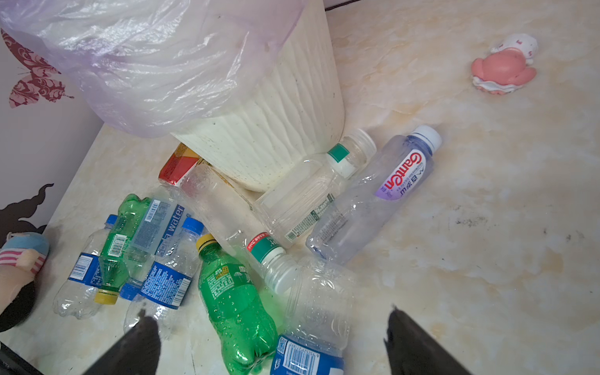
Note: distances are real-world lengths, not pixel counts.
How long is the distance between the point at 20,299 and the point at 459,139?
30.41 inches

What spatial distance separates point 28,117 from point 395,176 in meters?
0.853

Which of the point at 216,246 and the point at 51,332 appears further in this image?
the point at 51,332

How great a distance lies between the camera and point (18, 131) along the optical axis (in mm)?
574

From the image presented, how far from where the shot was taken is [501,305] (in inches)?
10.17

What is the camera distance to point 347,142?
332 mm

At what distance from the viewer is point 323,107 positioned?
0.314m

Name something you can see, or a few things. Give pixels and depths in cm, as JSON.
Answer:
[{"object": "green bottle", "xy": [236, 311], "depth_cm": 28.1}]

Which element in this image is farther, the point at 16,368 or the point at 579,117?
the point at 16,368

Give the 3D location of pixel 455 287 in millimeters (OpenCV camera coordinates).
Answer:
(150, 90, 275)

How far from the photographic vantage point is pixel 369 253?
31.4 centimetres

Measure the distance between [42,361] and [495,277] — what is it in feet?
2.201

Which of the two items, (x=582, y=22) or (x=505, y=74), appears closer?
(x=505, y=74)

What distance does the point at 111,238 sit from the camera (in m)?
0.394

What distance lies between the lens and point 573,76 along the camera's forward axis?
1.051 feet

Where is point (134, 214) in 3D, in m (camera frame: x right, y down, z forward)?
(-0.281, 0.041, 0.420)

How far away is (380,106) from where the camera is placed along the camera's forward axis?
0.395 m

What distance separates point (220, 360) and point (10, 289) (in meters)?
0.448
